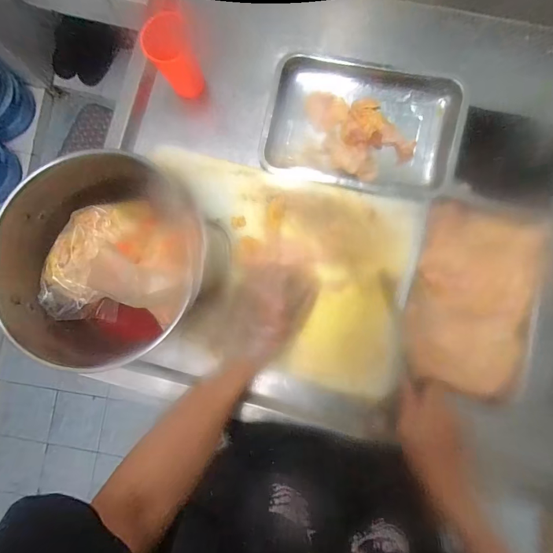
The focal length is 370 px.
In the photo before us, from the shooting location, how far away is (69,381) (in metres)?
1.373

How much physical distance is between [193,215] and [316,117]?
256mm

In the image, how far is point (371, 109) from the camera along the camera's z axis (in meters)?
0.589

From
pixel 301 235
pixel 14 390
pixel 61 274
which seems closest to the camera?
pixel 61 274

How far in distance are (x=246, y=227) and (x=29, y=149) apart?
1.286m

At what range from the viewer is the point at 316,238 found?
22.39 inches

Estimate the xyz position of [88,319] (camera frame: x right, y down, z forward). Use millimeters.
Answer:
(-274, 62, 536)

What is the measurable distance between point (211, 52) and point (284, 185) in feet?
0.835

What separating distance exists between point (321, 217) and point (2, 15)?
136.6 cm

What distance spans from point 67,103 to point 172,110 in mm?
1185

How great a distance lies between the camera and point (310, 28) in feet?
1.991

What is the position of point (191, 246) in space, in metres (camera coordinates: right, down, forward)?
(-0.133, -0.048, 0.572)

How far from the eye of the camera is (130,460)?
367 millimetres

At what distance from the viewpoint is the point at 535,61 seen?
596 millimetres

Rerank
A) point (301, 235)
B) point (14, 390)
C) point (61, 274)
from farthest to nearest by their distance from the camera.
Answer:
point (14, 390) > point (301, 235) > point (61, 274)

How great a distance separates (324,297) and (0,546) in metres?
0.431

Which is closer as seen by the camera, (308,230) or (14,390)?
(308,230)

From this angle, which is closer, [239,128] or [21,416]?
[239,128]

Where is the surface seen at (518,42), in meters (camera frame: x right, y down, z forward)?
(0.387, -0.375, 0.586)

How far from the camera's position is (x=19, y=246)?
44.8 centimetres

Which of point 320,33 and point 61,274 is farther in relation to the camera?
point 320,33

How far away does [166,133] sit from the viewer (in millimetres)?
617

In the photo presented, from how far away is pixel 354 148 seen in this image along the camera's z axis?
23.03 inches
